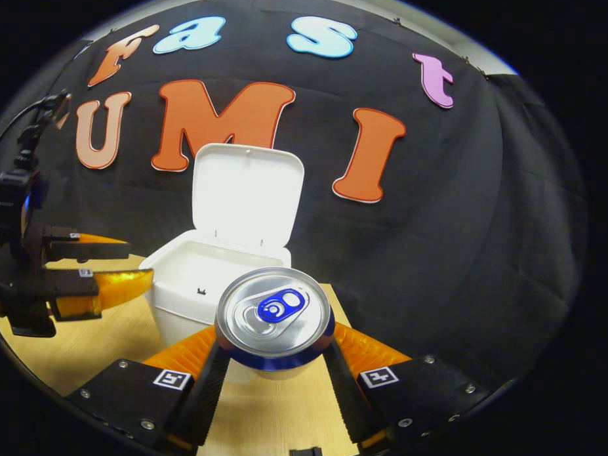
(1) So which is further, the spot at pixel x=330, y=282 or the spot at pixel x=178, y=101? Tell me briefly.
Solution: The spot at pixel x=330, y=282 lies farther out.
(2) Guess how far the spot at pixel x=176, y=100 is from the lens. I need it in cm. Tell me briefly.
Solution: Close to 35.8 cm.
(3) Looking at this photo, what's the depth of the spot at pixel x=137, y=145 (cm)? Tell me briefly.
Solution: Somewhere near 40.2 cm.
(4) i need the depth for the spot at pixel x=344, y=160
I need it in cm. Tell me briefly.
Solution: Somewhere near 51.8 cm.
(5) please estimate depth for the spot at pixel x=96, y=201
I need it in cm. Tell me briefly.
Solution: The camera is 46.6 cm from the spot at pixel x=96, y=201.
